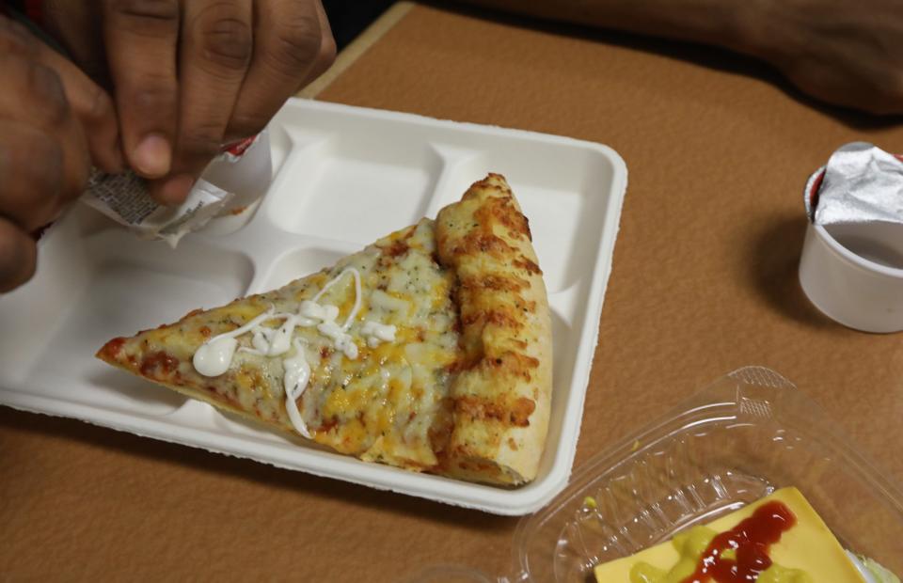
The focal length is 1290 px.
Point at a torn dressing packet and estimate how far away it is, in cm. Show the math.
Pixel: (201, 200)
Edge pixels: (87, 204), (271, 172)
Apparent size = √((271 − 87)² + (204 − 172)²) = 187 px
Actual size ≈ 7.5 cm
Depth = focal length × actual size ÷ apparent size = 1290 × 7.5 ÷ 187 = 51.7 cm
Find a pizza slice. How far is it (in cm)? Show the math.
Pixel: (387, 347)
Edge pixels: (101, 358), (548, 332)
Apparent size = √((548 − 101)² + (358 − 332)²) = 448 px
Actual size ≈ 17.3 cm
Depth = focal length × actual size ÷ apparent size = 1290 × 17.3 ÷ 448 = 49.8 cm
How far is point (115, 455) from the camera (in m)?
0.518
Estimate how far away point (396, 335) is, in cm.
50.4
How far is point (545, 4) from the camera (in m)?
0.716
